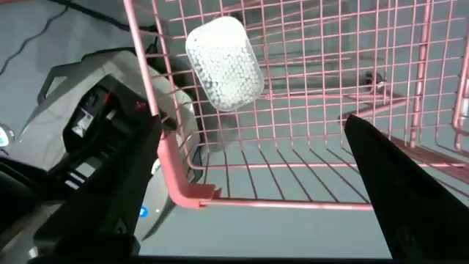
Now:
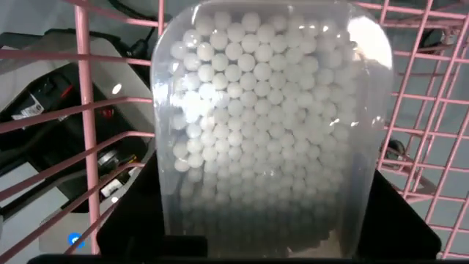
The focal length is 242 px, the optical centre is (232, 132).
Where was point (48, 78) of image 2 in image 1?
[91, 92]
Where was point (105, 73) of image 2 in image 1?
[132, 77]
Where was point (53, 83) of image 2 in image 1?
[95, 95]
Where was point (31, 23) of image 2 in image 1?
[61, 58]
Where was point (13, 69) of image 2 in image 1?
[69, 90]
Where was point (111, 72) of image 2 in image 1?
[135, 75]
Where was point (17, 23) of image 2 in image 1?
[51, 62]
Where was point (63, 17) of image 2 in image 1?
[84, 46]
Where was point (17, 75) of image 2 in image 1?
[72, 95]
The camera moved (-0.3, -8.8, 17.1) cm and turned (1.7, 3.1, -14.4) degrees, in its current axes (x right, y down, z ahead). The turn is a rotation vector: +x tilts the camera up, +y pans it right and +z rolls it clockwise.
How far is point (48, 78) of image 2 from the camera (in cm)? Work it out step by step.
In image 1: (91, 92)
Lens distortion: small
Corrected for the turn = (91, 92) rotated by (-1.7, -3.1, 14.4) degrees = (88, 62)
Shift in x = 88 - 48 = 40 px
Pixels from centre = 88 - 232 = -144 px
Depth = (focal length * move right - pixels from centre * move ahead) / shift = (242 * (-0.3) - (-144) * 17.1) / 40 = (-72.6 - (-2462.4)) / 40 = 2389.8 / 40 = 59.7 cm
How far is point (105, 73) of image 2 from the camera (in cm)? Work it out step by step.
In image 1: (132, 77)
Lens distortion: small
Corrected for the turn = (132, 77) rotated by (-1.7, -3.1, 14.4) degrees = (134, 58)
Shift in x = 134 - 105 = 29 px
Pixels from centre = 134 - 232 = -98 px
Depth = (focal length * move right - pixels from centre * move ahead) / shift = (242 * (-0.3) - (-98) * 17.1) / 29 = (-72.6 - (-1675.8)) / 29 = 1603.2 / 29 = 55.3 cm
